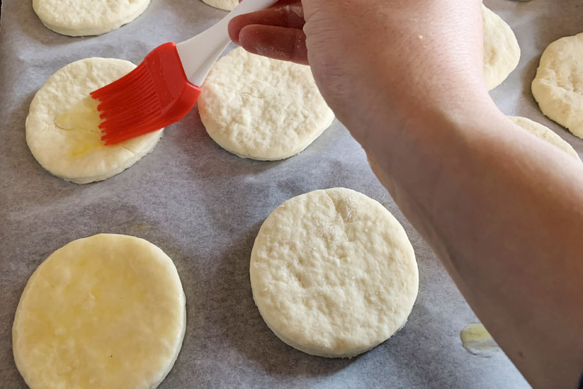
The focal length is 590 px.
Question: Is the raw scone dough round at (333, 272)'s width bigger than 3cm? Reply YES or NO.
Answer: YES.

